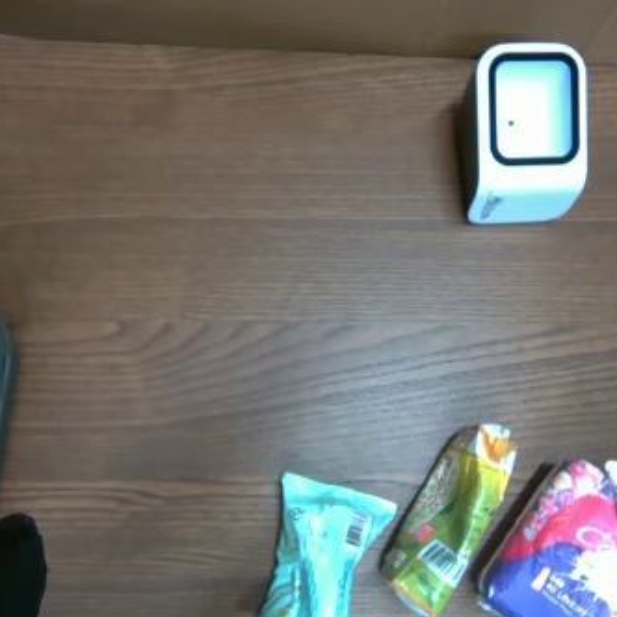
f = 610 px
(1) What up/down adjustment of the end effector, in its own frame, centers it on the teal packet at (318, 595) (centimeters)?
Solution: The gripper should go 26.8 cm down.
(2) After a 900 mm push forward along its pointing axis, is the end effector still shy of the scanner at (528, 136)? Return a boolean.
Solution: false
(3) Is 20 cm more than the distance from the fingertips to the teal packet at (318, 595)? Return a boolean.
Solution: false
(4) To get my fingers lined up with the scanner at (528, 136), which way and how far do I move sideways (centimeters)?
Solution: Looks like 13.6 cm right.
